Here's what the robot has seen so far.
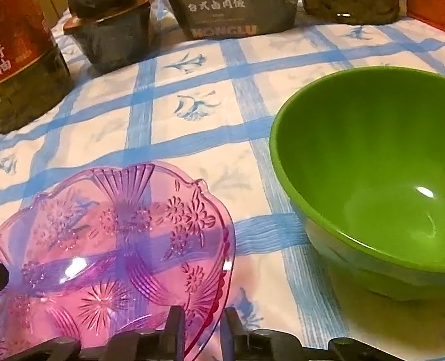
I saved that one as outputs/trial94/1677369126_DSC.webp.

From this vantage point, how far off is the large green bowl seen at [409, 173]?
22.9 cm

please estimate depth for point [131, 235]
25.7 cm

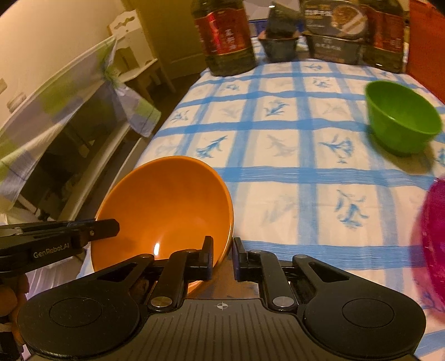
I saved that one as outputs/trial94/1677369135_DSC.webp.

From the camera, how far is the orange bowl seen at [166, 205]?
21.5 cm

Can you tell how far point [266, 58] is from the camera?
58.6 cm

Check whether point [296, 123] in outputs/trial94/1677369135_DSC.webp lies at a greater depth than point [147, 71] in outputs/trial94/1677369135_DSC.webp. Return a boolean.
false

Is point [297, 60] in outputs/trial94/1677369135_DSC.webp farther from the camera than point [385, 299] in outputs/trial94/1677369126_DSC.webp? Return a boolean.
true

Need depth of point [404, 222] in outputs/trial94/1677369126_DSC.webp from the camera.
21.5 cm

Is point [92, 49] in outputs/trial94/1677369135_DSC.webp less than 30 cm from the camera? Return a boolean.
false

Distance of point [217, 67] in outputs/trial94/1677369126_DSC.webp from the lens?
43.2 cm

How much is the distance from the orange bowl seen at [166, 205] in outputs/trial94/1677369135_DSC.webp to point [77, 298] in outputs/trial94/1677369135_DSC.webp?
16.7 cm

